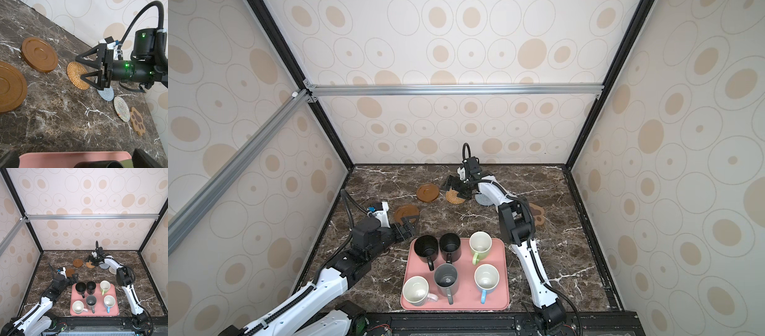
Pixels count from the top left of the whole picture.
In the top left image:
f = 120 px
| in-plane offset from the gripper's centerline to the tray at (37, 166) | 2.8 in to the left, then 5.2 in down |
| TCP to the tray at (37, 166) along tool axis | 3.0 in |
